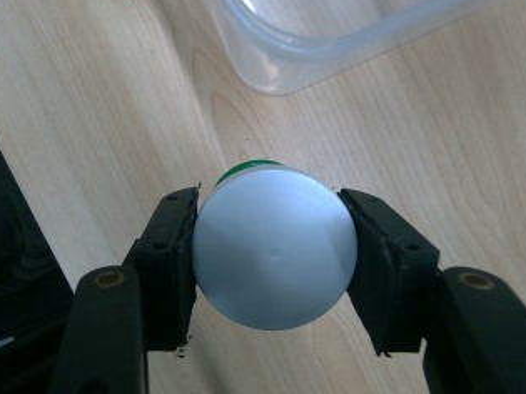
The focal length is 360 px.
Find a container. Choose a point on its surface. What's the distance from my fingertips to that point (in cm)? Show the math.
Where the fingertips would meet: at (265, 214), depth ≈ 11.2 cm
Container: at (273, 246), depth ≈ 8.4 cm
Ahead = object depth − fingertip depth = 8.4 − 11.2 = -2.8 cm
Right of the fingertips ≈ 0.0 cm
Down from the fingertips ≈ 0.6 cm
Distance = √(ahead² + right² + down²) = √((-2.8)² + 0.0² + 0.6²) = 2.9 cm
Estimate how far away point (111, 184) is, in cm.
22.3
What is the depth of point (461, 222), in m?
0.231
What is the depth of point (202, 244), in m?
0.085
